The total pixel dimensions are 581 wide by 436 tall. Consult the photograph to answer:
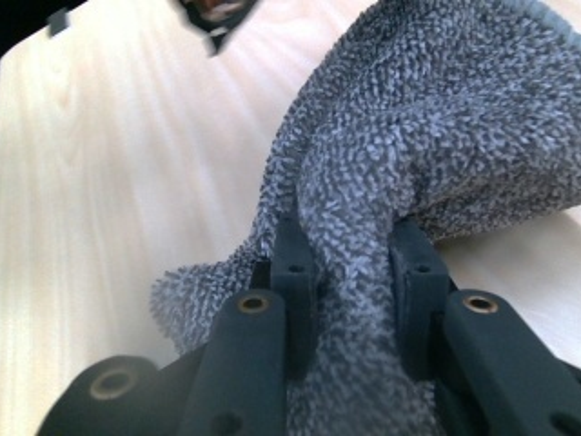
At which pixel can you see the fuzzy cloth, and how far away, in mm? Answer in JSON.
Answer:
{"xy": [471, 118], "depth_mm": 83}

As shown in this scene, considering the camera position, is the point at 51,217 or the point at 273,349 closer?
the point at 273,349

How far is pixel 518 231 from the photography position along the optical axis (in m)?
0.140

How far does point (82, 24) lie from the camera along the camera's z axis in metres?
0.381

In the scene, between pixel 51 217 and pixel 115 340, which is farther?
pixel 51 217

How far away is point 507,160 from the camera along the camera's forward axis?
0.264 feet

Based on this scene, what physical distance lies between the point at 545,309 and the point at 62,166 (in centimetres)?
28.1

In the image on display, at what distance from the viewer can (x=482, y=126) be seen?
0.082 meters

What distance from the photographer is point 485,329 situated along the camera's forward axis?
0.060 meters

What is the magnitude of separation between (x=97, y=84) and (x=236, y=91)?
0.136 m

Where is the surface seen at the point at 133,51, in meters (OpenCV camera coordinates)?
(-0.124, -0.132, 0.317)

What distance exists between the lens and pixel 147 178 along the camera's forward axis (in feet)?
0.751

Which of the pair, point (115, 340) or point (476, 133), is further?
point (115, 340)

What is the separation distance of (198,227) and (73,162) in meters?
0.126

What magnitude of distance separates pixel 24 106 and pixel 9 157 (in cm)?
6.1

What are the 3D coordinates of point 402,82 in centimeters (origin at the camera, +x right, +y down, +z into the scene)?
(2.7, -3.3, 9.4)

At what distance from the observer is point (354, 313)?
76mm

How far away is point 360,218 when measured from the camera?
8.3 cm
